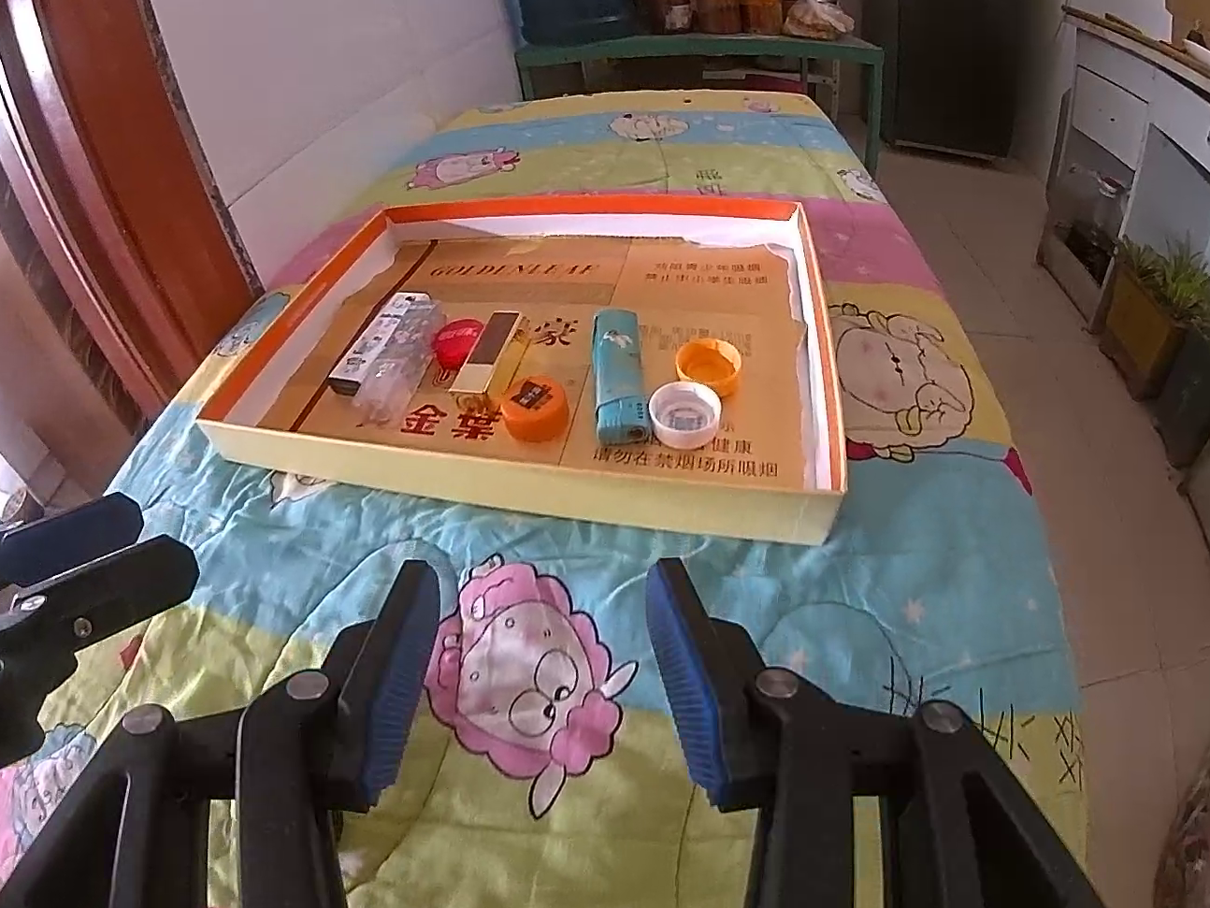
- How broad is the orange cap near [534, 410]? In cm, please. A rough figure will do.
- around 3 centimetres
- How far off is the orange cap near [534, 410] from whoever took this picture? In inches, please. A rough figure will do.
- around 10 inches
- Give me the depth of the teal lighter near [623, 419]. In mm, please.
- around 238 millimetres
